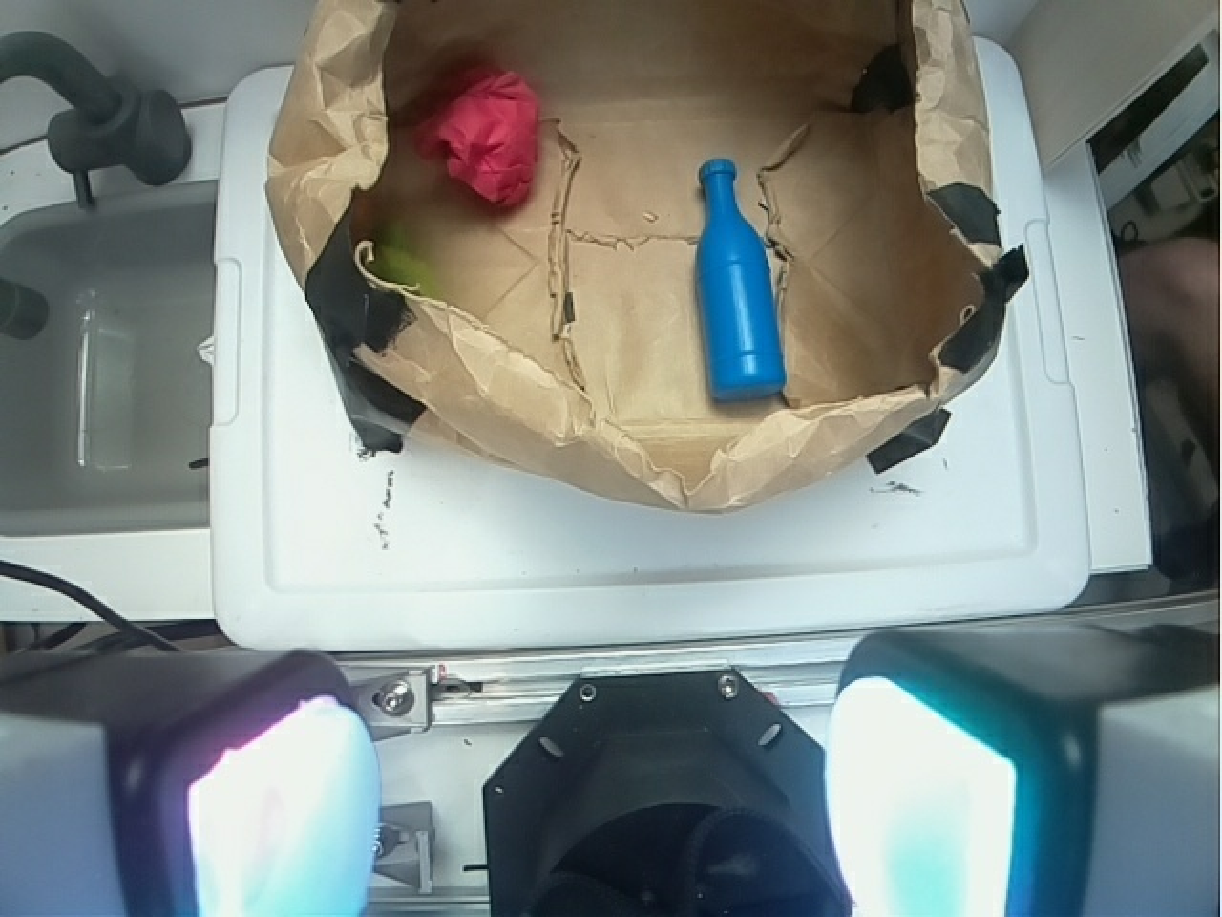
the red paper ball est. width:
5 cm.
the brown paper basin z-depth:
16 cm.
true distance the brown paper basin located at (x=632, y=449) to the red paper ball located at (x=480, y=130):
18 cm.
